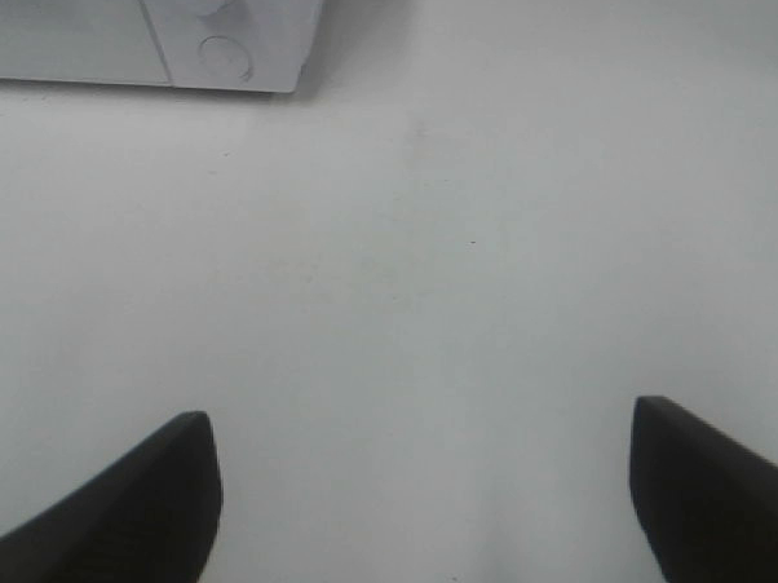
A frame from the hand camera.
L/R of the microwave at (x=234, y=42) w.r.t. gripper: left
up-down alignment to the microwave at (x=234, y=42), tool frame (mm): up by 66
